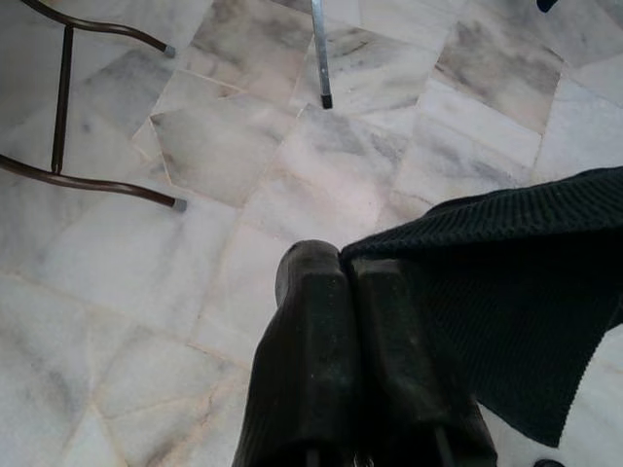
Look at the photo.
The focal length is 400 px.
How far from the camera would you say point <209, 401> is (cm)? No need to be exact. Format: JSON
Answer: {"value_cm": 65}
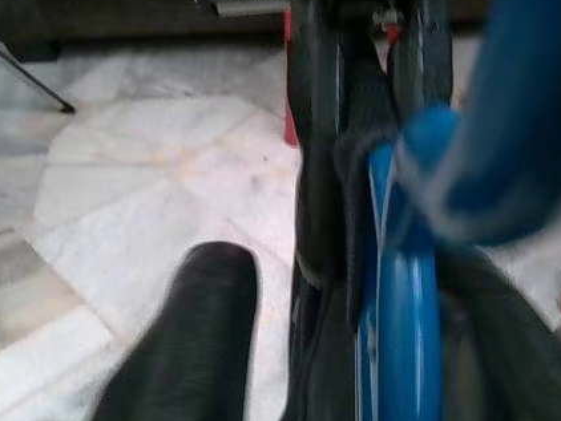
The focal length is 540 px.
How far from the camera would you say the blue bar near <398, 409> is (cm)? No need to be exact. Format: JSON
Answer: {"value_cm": 7}
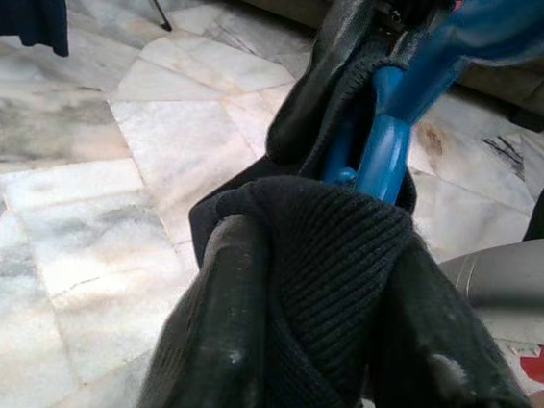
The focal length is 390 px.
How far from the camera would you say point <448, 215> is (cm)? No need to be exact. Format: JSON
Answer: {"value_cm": 112}
